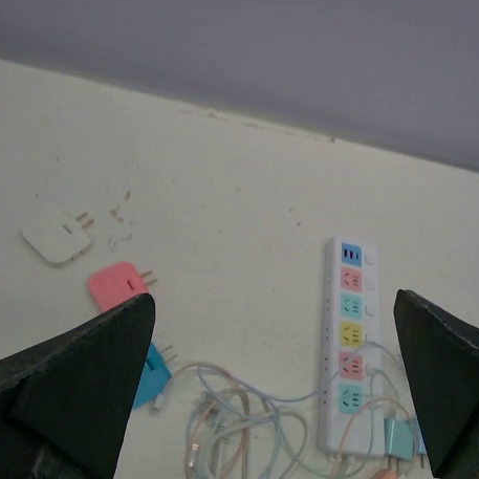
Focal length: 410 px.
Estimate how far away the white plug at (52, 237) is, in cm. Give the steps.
Physical size ≈ 5.7 cm
Edges: (37, 253), (72, 217)
Size in the image = sqrt((72 - 37)^2 + (253 - 217)^2) = 50 px
Depth = focal length * physical size / size in the image = 410 * 5.7 / 50 = 46.7 cm
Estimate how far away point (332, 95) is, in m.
0.741
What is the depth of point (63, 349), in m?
0.092
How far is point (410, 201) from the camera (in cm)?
77.4
